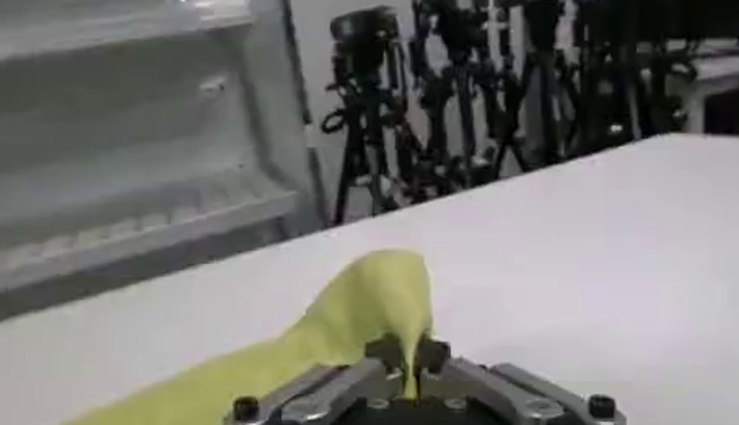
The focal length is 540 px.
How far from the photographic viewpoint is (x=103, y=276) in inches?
49.54

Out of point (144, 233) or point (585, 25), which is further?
point (585, 25)

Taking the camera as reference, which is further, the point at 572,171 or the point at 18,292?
the point at 18,292

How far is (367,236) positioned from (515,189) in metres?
0.201

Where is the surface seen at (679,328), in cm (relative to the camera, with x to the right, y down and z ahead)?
(19.0, 7.1, 32.5)

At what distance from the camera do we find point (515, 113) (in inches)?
61.87

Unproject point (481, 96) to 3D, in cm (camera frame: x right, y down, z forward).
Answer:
(29.9, -30.9, 143.9)

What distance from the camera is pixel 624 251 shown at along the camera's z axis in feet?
1.442

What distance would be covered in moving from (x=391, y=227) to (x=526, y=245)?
160 mm

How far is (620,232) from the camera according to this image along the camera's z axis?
0.476 metres

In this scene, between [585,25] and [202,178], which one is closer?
[202,178]

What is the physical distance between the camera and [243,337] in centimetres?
40.3

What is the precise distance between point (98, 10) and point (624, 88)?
1.356 m

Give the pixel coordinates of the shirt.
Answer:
[342,328]

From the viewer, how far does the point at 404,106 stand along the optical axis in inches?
44.79

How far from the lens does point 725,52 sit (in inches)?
65.70

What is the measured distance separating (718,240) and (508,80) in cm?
120.1

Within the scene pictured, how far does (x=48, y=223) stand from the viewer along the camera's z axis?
1.133m
